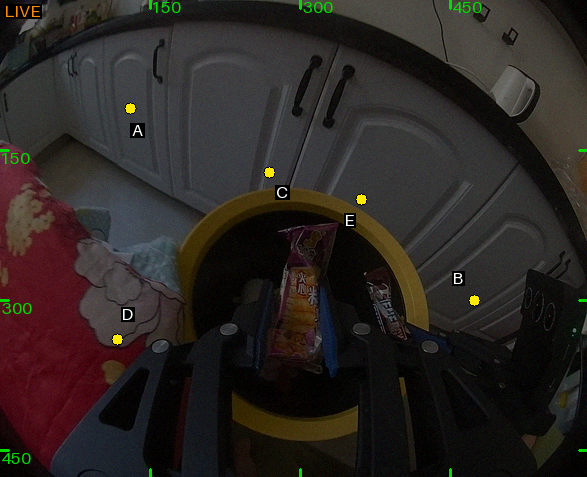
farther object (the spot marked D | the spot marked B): the spot marked B
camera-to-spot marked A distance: 0.510 meters
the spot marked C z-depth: 0.514 meters
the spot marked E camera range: 0.467 meters
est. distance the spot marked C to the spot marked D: 0.474 meters
